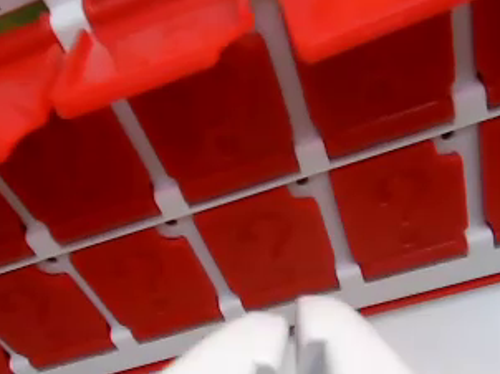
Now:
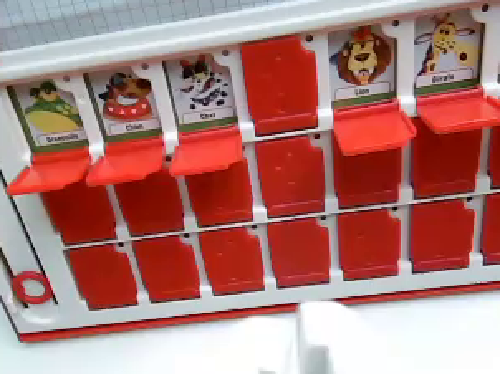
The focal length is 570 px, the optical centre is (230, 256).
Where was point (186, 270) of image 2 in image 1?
[74, 315]
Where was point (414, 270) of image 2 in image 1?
[499, 241]
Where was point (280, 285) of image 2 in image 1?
[251, 307]
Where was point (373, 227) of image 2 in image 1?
[405, 182]
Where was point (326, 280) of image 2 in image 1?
[334, 285]
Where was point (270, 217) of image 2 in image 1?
[195, 203]
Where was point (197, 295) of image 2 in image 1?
[111, 347]
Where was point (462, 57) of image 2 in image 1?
out of view
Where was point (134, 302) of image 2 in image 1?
out of view
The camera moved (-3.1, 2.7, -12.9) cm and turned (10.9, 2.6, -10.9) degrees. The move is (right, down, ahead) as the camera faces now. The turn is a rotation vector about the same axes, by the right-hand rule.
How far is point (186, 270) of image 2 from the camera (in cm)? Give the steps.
Match in image 1: (74, 315)
Lens distortion: small
With the camera's turn undone = (74, 315) rotated by (-10.9, -2.6, 10.9) degrees = (21, 394)
Shift in x = 21 - 186 = -165 px
Pixels from centre = 21 - 230 = -209 px
Depth = (focal length × move right - pixels from centre × move ahead) / shift = (570 × (-3.1) - (-209) × (-12.9)) / (-165) = (-1767 - 2696.1) / (-165) = -4463.1 / (-165) = 27.0 cm
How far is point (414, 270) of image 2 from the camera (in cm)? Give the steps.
Match in image 1: (499, 241)
Lens distortion: small
With the camera's turn undone = (499, 241) rotated by (-10.9, -2.6, 10.9) degrees = (461, 398)
Shift in y = 398 - 270 = 128 px
Pixels from centre = 398 - 256 = 142 px
Depth = (focal length × move down - pixels from centre × move ahead) / shift = (570 × 2.7 - 142 × (-12.9)) / 128 = (1539 - (-1831.8)) / 128 = 3370.8 / 128 = 26.3 cm
